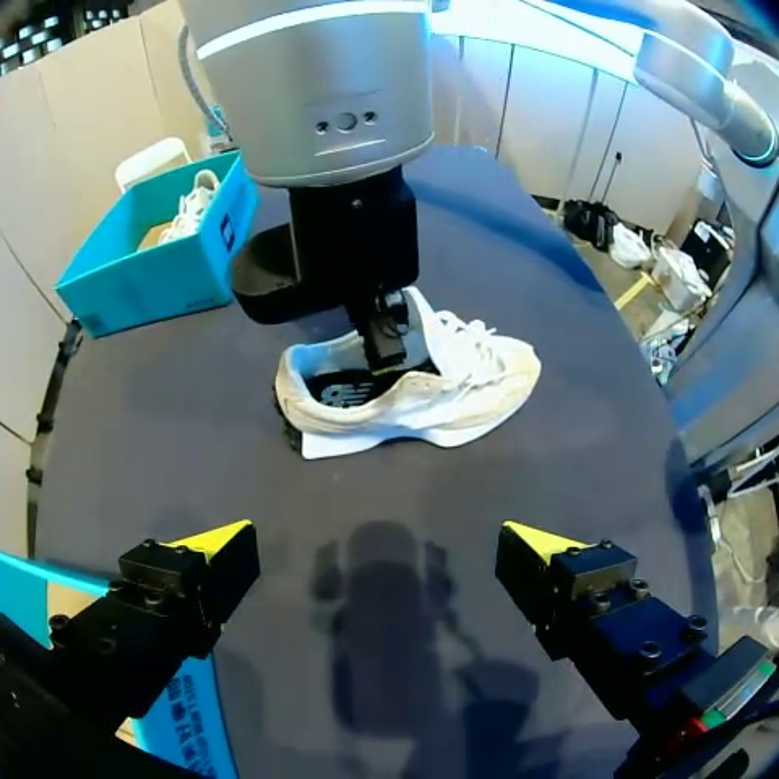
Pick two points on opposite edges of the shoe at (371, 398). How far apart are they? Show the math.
True size ~ 23.0 cm
Edges: (296, 437), (496, 336)
Size in pixels = sqrt((496 - 296)**2 + (437 - 336)**2) = 224 px
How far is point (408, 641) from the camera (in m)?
0.27
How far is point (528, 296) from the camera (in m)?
0.49
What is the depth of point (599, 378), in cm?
40.9
